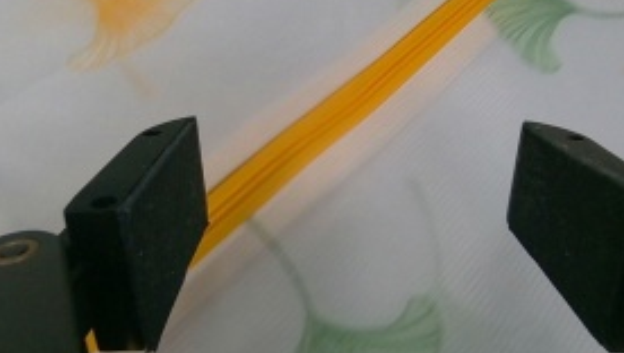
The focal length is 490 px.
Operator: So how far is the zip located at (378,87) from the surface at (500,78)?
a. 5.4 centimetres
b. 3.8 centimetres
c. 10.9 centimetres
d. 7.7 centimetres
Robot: b.
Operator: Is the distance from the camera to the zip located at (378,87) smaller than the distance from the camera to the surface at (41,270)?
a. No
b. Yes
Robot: a.
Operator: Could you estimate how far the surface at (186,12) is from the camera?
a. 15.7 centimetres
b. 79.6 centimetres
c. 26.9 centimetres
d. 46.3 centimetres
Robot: a.
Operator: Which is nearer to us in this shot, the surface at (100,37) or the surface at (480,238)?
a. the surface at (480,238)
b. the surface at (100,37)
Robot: a.
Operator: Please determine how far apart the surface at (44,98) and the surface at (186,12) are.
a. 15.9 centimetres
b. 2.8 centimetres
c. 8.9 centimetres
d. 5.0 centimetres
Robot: d.
